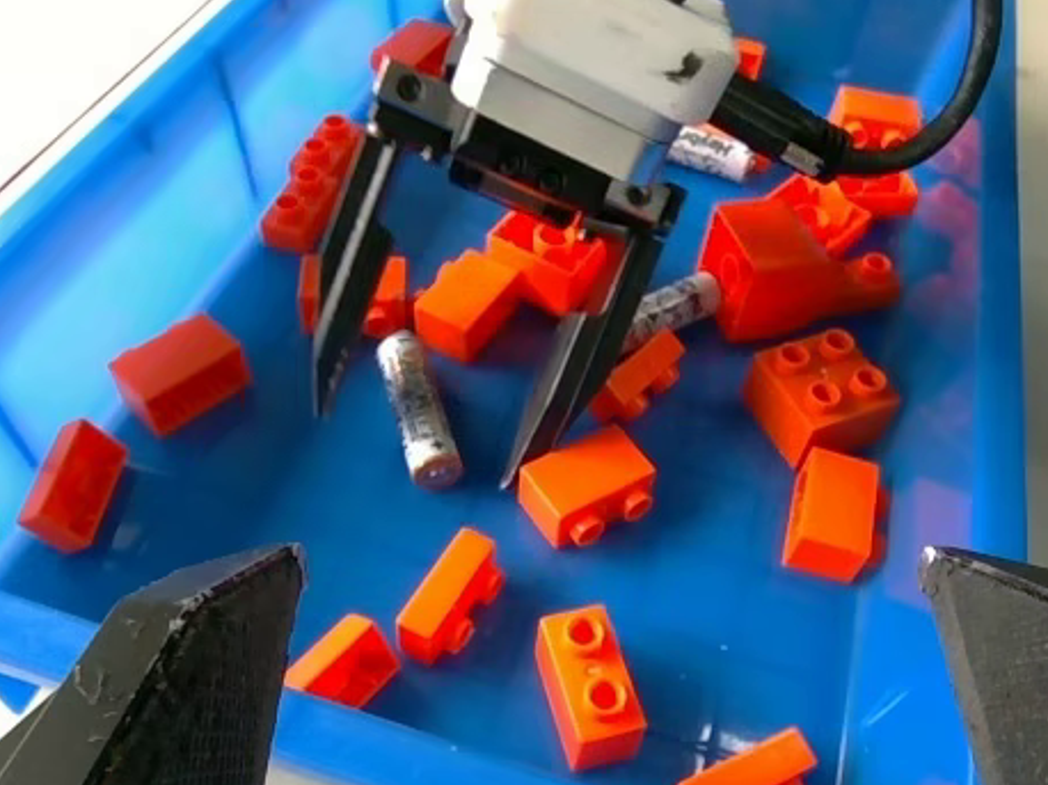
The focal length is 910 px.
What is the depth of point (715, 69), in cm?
15.9
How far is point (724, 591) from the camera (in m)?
0.220
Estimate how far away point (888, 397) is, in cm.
23.8
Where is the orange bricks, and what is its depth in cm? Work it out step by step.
Location: (584, 484)
Endpoints: (531, 519), (645, 456)
Size in pixels = sqrt((645 - 531)^2 + (519 - 456)^2) = 130 px
Physical size ≈ 3.2 cm
Depth = focal length * physical size / size in pixels = 910 * 3.2 / 130 = 22.4 cm
